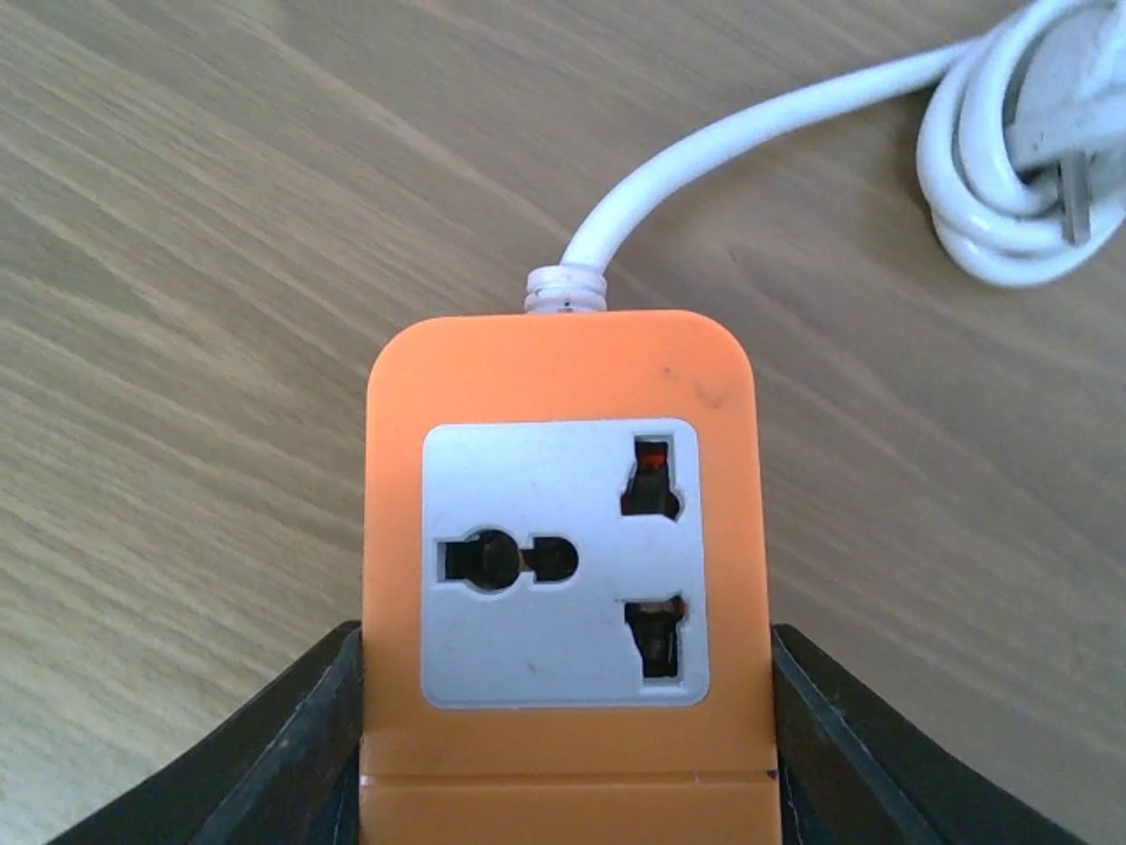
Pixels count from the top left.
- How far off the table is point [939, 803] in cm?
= 7.9
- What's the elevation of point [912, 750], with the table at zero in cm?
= 7.3
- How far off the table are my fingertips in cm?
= 3.1
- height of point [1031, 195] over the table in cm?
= 1.9
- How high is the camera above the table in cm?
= 13.0
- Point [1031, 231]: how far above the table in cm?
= 1.6
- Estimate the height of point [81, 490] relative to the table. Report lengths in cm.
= 0.0
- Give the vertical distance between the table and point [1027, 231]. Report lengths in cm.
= 1.6
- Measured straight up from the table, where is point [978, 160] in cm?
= 1.8
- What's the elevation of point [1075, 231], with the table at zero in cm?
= 2.0
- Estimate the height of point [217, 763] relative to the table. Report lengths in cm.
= 6.5
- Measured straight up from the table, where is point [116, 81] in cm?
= 0.0
